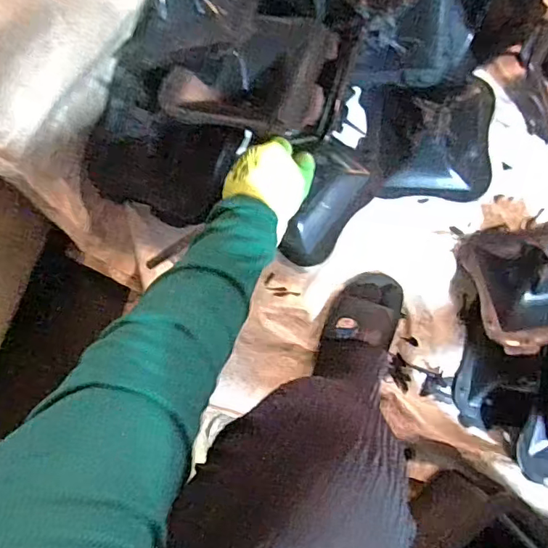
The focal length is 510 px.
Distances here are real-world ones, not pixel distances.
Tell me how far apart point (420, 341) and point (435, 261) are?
0.380ft

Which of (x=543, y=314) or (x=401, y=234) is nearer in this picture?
(x=543, y=314)

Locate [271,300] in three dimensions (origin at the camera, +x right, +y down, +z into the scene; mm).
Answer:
(-2, 38, 723)

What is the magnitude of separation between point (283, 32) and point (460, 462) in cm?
60.4

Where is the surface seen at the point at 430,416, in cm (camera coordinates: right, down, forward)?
(21.4, 19.6, 67.2)

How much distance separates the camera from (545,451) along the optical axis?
1.919 ft

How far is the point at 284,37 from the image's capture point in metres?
0.67

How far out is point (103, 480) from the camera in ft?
0.83

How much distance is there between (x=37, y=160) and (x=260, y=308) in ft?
1.09

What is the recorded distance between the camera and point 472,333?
2.228 feet

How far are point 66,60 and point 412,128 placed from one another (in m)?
0.44

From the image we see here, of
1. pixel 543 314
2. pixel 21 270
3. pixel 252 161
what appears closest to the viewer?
pixel 252 161

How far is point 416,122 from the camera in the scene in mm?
712

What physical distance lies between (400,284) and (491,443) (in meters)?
0.25

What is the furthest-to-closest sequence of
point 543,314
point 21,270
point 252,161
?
point 21,270, point 543,314, point 252,161

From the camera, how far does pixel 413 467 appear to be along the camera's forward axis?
665 millimetres

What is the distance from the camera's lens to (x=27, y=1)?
0.53 metres

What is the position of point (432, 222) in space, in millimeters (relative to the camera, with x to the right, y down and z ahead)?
(230, -73, 719)

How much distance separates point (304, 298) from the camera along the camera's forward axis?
721 millimetres

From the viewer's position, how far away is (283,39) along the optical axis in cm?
66.9

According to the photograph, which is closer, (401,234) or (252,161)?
(252,161)

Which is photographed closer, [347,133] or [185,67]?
[185,67]

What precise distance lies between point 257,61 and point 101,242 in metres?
0.34
